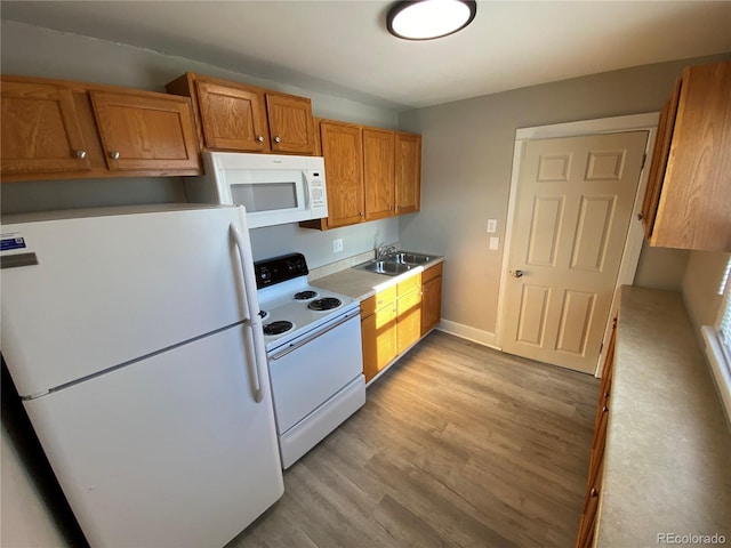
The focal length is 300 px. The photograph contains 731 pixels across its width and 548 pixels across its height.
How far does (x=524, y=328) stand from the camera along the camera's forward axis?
2.87 meters

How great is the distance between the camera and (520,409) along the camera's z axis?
2.29 metres

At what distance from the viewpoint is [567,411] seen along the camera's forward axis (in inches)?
88.4

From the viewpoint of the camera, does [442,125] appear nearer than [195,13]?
No

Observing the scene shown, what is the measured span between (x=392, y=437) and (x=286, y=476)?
73 cm

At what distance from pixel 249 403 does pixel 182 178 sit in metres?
1.29

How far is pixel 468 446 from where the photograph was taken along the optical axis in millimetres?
1984

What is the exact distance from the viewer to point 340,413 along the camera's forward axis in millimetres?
2123

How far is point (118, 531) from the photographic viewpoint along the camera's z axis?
1097mm

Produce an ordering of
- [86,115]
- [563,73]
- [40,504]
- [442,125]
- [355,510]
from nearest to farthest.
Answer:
1. [40,504]
2. [86,115]
3. [355,510]
4. [563,73]
5. [442,125]

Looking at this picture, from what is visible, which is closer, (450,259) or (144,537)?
(144,537)

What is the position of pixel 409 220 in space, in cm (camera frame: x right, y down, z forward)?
(50, -60, 338)

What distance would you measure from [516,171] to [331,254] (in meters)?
1.78

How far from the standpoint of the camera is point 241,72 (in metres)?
1.88

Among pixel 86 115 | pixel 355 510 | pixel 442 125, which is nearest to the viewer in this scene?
pixel 86 115

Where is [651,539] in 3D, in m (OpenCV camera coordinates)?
(0.69, 0.64, 0.72)

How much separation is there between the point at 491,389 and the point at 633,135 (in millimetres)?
2157

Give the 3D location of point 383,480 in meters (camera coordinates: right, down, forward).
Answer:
(0.11, 1.24, 1.79)

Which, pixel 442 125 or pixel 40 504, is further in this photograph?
pixel 442 125

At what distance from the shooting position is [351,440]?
207 centimetres

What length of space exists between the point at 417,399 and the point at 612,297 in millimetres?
1784

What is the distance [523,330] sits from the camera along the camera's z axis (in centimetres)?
288

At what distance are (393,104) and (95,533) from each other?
3.33m
